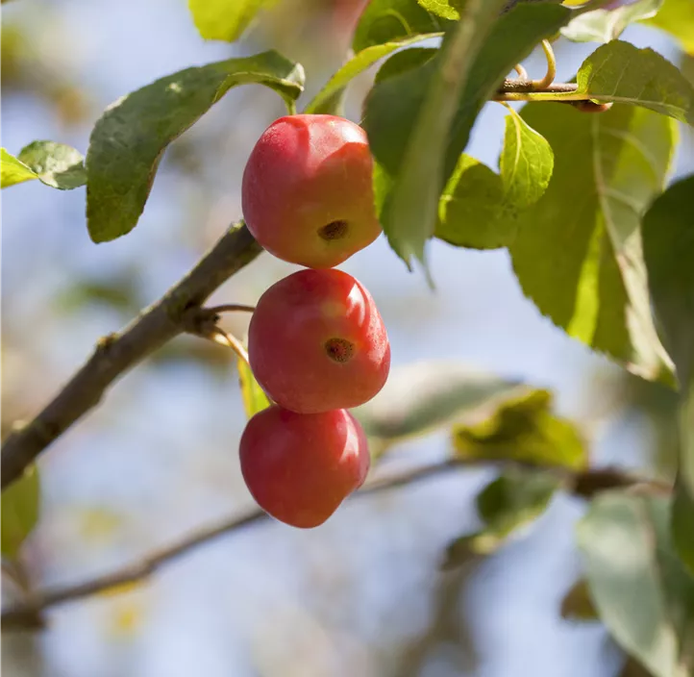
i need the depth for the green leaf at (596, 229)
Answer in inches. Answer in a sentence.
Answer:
The range from the camera to the green leaf at (596, 229) is 11.8 inches.
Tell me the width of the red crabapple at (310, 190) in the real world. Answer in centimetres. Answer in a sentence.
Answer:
The red crabapple at (310, 190) measures 2.6 centimetres across.
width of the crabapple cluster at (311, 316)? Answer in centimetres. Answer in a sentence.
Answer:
Side to side, the width of the crabapple cluster at (311, 316) is about 2.3 centimetres.
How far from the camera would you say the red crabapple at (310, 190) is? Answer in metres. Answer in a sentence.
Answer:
From the viewpoint of this photo, the red crabapple at (310, 190) is 0.218 metres away.
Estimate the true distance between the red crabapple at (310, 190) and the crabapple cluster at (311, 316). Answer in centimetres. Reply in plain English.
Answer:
Straight-line distance, the red crabapple at (310, 190) to the crabapple cluster at (311, 316): 2.4 centimetres.
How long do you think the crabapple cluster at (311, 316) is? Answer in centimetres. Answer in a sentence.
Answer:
Judging from the image, the crabapple cluster at (311, 316) is about 7.4 centimetres long.
